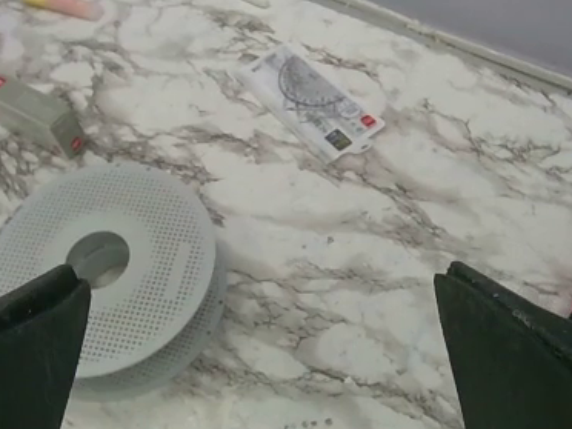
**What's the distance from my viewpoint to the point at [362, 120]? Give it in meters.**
The point at [362, 120] sits about 0.648 m away.

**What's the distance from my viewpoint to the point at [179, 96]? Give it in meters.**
The point at [179, 96] sits about 0.688 m away.

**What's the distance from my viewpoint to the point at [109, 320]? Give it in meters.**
The point at [109, 320] sits about 0.472 m away.

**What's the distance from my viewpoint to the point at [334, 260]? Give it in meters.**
The point at [334, 260] sits about 0.564 m away.

